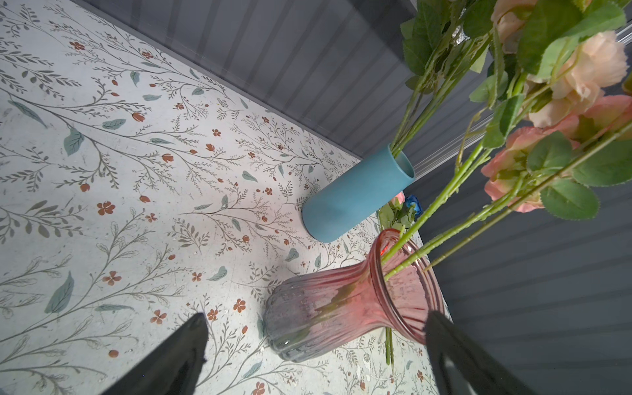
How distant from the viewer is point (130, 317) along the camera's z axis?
0.765 ft

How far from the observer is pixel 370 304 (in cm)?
19.9

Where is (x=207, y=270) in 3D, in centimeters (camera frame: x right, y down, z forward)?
(-14.7, 9.3, 30.2)

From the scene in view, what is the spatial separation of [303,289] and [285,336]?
0.058 metres

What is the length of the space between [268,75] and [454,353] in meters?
0.591

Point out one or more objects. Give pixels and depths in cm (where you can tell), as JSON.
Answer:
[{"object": "blue vase", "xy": [356, 194], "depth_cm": 37.3}, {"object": "pink glass vase", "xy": [342, 308]}]

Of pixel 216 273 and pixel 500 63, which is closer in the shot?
pixel 500 63

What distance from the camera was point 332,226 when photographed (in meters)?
0.421

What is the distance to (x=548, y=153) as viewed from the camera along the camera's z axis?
204 mm

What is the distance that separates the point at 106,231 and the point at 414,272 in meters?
0.353

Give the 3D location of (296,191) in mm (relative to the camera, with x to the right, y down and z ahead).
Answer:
(-44, -13, 493)

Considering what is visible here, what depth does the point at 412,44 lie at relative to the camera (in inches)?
12.12

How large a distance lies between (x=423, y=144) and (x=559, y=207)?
660 millimetres

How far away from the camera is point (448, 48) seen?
29.2cm

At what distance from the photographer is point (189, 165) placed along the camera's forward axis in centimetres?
35.6

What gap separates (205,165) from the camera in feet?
1.230

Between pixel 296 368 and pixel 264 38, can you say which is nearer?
pixel 296 368

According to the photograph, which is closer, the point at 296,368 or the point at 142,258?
the point at 142,258
